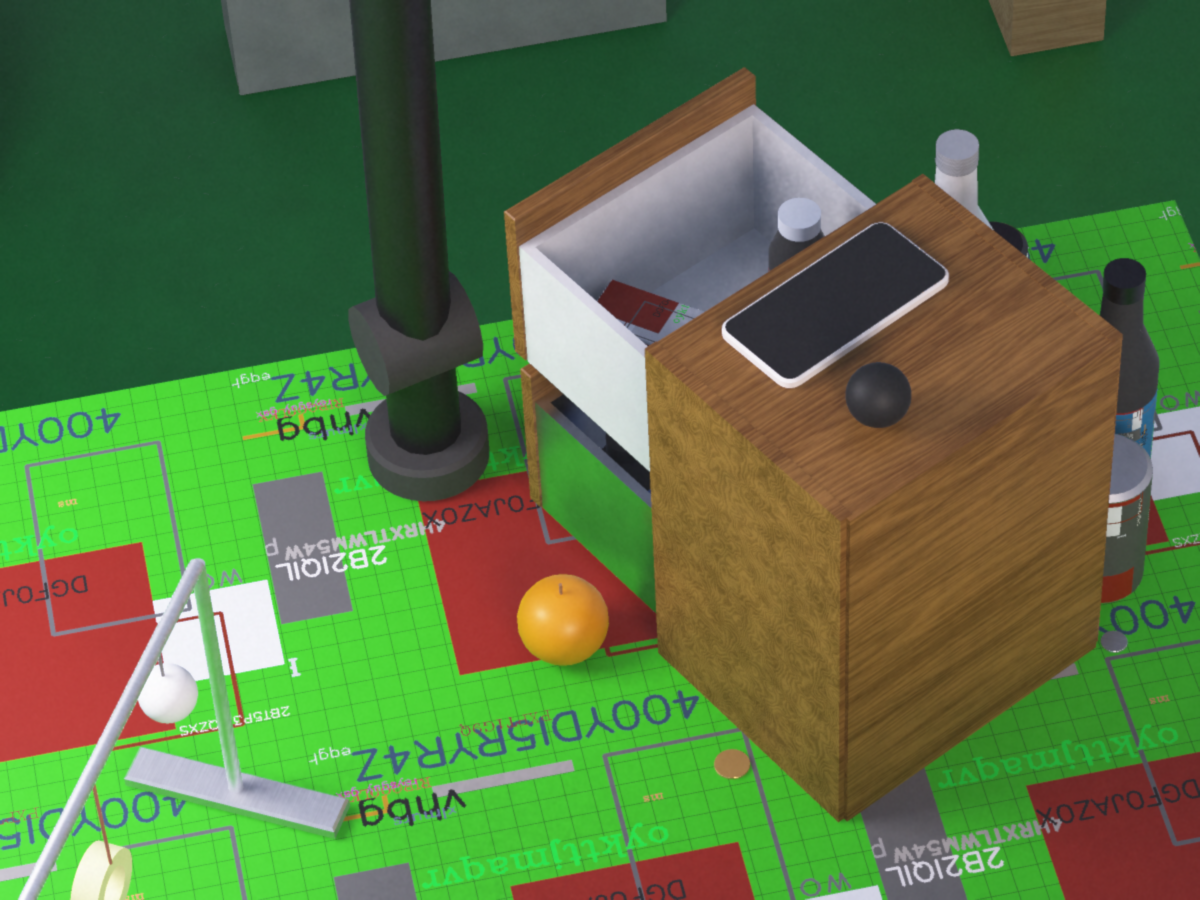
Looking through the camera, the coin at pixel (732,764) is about 3.01 m away.
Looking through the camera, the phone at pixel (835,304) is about 2.84 m away.
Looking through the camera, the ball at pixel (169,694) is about 2.79 m away.
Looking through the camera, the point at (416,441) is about 3.15 m away.
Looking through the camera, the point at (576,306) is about 2.93 m away.
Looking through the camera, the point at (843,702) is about 2.87 m away.
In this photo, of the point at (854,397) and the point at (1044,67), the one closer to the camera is the point at (854,397).
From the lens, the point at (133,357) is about 4.37 m away.
